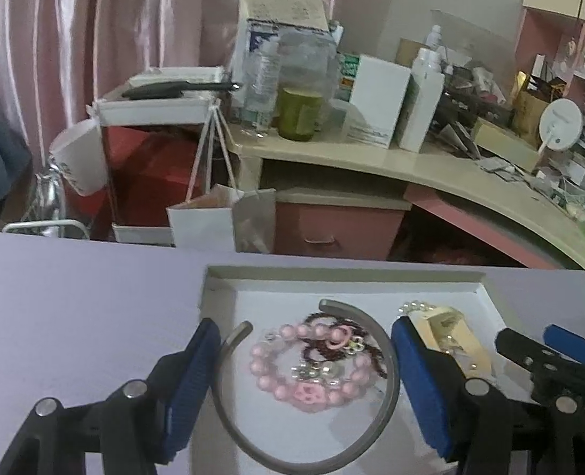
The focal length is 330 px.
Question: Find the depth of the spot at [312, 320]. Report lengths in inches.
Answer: 10.8 in

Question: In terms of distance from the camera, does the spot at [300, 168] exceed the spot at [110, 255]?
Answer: yes

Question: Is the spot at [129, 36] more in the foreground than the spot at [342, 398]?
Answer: no

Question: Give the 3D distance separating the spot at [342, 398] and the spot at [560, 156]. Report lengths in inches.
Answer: 40.5 in

